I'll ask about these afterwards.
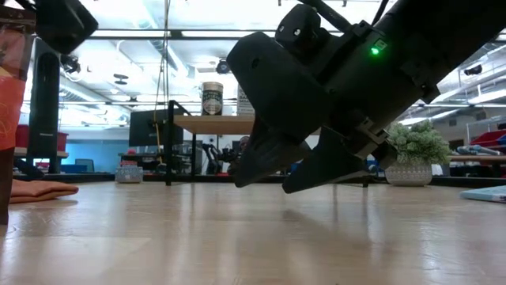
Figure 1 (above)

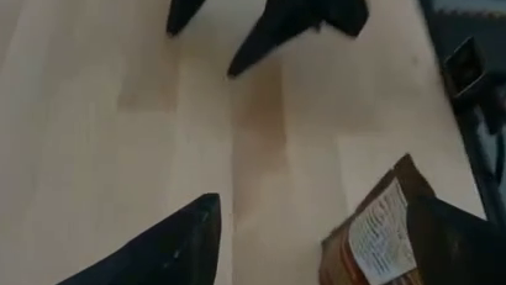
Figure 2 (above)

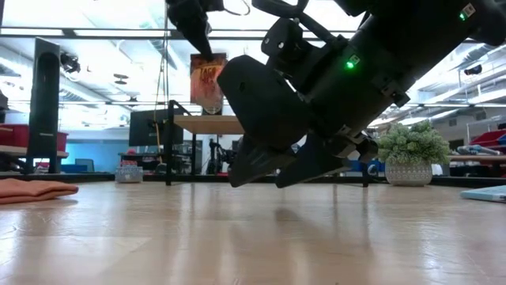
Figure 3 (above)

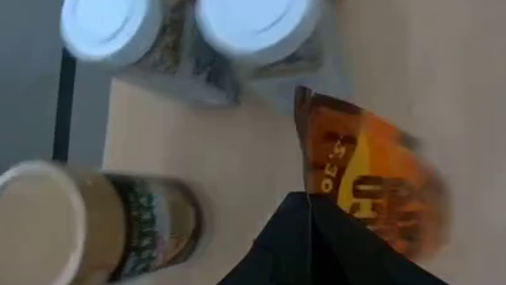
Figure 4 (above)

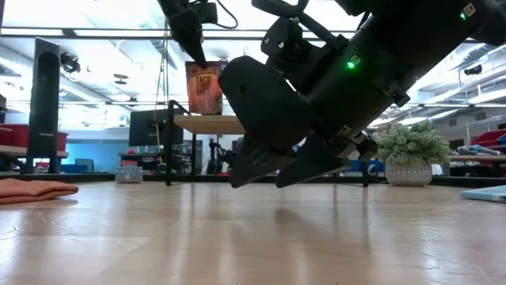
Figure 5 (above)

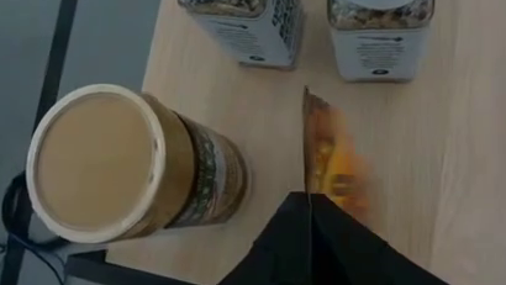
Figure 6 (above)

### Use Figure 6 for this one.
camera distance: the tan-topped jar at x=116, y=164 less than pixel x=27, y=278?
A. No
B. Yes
B

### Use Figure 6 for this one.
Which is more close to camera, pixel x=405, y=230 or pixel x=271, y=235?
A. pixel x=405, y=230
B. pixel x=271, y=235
B

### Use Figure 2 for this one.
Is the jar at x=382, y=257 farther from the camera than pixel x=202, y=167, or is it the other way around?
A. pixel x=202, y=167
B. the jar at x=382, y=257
A

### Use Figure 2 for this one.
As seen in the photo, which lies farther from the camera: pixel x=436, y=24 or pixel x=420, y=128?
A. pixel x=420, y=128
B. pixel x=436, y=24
B

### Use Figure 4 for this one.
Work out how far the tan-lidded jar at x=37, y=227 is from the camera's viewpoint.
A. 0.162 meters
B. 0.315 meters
A

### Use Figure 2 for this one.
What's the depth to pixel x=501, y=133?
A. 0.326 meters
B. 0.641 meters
A

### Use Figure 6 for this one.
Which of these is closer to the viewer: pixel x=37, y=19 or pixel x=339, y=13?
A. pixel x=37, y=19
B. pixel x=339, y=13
B

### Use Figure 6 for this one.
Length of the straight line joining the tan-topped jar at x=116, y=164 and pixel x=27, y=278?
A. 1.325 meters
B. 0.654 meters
A

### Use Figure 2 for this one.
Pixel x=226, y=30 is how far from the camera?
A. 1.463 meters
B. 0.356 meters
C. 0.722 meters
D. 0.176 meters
B

